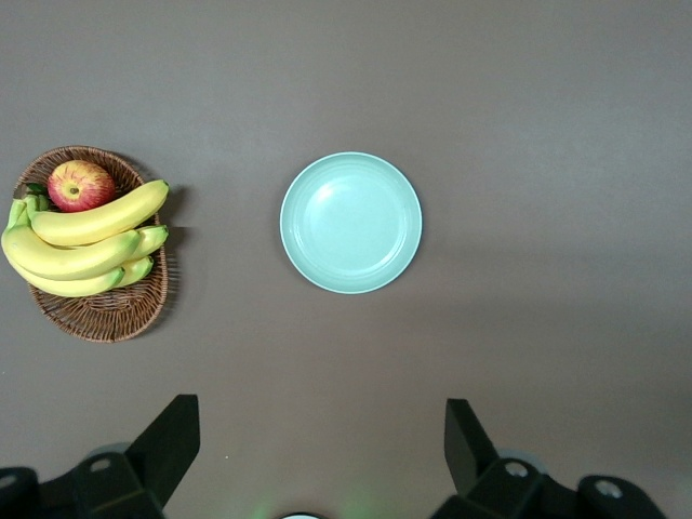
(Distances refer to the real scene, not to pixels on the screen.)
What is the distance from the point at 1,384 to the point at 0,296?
0.141 metres

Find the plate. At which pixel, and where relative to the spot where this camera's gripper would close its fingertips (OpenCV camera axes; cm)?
(351, 222), offset (1.4, -12.3, 43.9)

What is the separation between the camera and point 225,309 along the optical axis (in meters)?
0.629

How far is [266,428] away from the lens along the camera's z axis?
662 millimetres

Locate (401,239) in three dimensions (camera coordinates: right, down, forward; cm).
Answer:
(7.5, -3.5, 60.1)

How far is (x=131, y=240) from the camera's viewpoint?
20.95 inches

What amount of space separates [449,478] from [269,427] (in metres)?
0.302

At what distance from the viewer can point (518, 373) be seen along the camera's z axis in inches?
25.47

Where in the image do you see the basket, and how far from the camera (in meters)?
[103, 319], 0.618 meters

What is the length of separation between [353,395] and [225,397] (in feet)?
0.654

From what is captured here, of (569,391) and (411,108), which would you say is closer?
(411,108)

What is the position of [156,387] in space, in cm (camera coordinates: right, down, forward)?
(-30.1, 19.2, 64.9)

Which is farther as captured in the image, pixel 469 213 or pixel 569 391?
pixel 569 391

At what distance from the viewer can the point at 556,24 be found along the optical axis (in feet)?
1.850

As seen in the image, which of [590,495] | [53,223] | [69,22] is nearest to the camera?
[590,495]

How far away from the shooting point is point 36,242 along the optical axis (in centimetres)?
52.3

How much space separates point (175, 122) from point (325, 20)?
0.250m

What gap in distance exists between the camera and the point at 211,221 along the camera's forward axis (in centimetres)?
60.7

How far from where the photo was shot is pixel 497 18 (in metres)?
0.563
